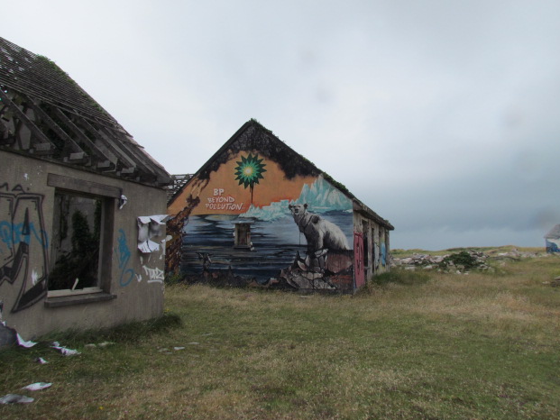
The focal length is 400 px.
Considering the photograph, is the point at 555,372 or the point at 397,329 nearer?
the point at 555,372

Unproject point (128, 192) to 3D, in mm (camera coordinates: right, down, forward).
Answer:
(-2885, -335, 7623)

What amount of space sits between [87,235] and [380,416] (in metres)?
7.71

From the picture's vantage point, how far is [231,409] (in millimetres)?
4084

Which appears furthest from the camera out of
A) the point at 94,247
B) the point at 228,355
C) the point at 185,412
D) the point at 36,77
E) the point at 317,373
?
the point at 94,247

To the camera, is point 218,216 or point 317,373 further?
point 218,216

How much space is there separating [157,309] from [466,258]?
80.0 feet

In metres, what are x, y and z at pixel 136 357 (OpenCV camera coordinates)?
(-2.15, 2.22, 6.02)

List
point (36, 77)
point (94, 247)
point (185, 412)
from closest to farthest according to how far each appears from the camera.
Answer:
1. point (185, 412)
2. point (36, 77)
3. point (94, 247)

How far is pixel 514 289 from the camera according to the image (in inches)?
638

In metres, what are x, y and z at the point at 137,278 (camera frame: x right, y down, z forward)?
(-2.78, 1.33, 7.81)

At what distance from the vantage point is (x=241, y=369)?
18.2 ft

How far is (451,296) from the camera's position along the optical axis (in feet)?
46.0

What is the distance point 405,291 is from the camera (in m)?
15.9

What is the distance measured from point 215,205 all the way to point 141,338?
32.6 ft

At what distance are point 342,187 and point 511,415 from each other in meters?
11.2

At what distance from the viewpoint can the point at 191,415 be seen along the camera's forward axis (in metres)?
3.91

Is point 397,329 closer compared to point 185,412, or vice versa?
point 185,412

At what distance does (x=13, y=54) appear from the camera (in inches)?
307

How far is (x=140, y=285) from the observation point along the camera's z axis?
25.8 ft

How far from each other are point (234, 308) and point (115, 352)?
535 cm

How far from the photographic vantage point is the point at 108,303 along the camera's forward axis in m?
7.13

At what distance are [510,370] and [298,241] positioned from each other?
9.95 meters
